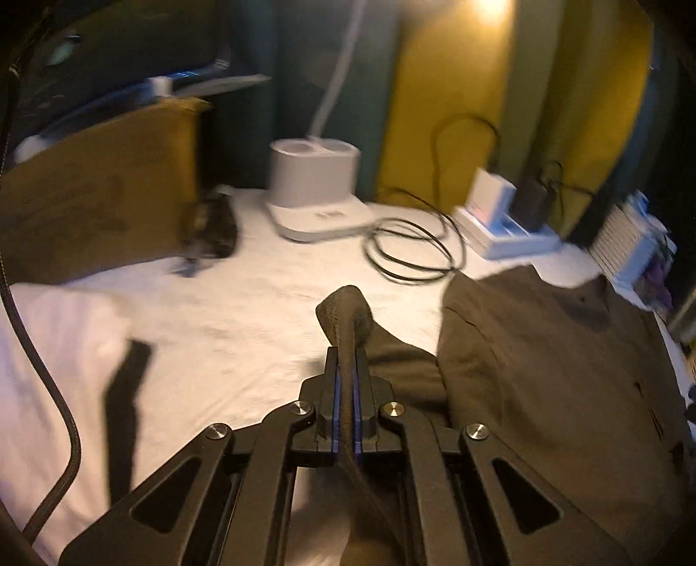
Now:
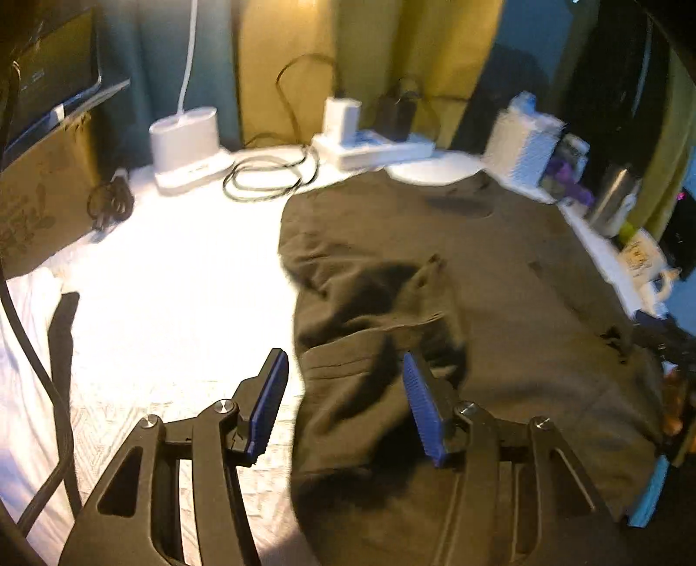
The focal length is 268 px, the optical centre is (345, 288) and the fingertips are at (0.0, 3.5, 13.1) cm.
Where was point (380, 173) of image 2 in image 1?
[529, 271]
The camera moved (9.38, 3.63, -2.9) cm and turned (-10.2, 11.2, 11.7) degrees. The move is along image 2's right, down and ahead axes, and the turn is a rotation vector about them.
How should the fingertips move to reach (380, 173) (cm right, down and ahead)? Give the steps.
Match in image 1: (529, 271)
Lens distortion: too large to triangulate
Depth ≈ 28.6 cm
Right of the camera ≈ 4.0 cm
Down from the camera ≈ -13.2 cm
Offset = (right, down, depth) − fingertips = (4.0, -13.2, 28.6) − (0.0, 3.5, 13.1) = (4.0, -16.7, 15.5) cm
Would the fingertips close on that exact spot? no
